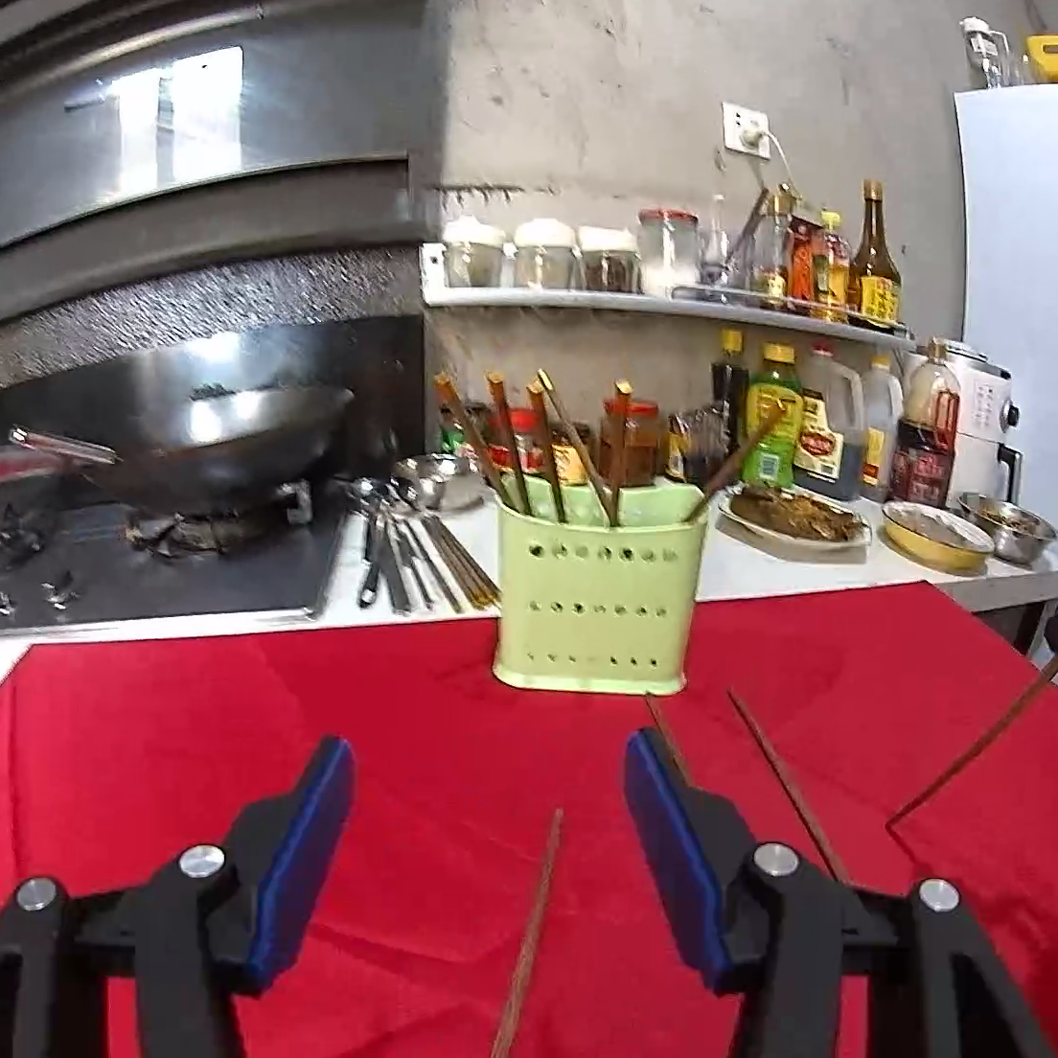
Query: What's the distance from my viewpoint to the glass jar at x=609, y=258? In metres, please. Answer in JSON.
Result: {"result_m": 0.681}
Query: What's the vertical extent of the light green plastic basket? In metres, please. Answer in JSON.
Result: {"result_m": 0.122}
